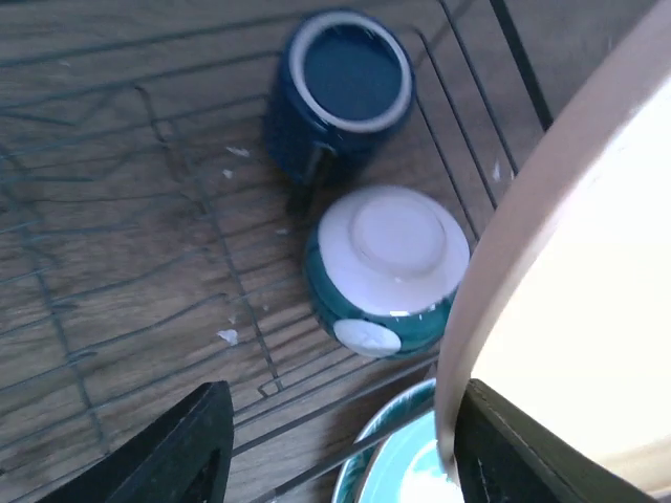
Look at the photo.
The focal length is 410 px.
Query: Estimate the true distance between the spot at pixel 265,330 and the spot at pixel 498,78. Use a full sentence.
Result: A string stretched from the spot at pixel 265,330 to the spot at pixel 498,78 would measure 12.8 inches.
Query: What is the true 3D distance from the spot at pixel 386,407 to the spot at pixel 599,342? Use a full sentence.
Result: Going straight from the spot at pixel 386,407 to the spot at pixel 599,342 covers 7.7 inches.
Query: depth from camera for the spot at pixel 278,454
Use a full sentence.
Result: Seen from the camera, the spot at pixel 278,454 lies at a depth of 11.5 inches.
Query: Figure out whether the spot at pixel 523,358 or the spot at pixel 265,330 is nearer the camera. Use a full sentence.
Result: When the spot at pixel 265,330 and the spot at pixel 523,358 are compared by distance to the camera, the closer is the spot at pixel 523,358.
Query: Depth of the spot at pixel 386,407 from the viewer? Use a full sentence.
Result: The distance between the lens and the spot at pixel 386,407 is 11.5 inches.
